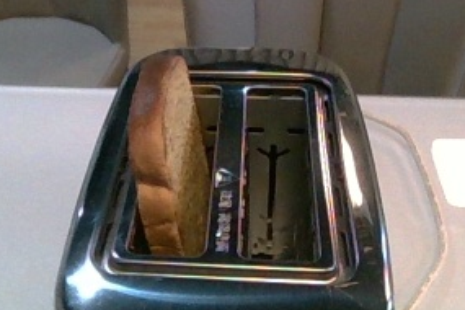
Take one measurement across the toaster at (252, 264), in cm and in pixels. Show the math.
True size ~ 15.1 cm
Edges: (61, 264), (389, 264)
Size in the image = 389 - 61 = 328 px
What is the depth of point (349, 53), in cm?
115.7
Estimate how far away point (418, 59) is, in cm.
109.8
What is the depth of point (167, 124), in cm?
33.7
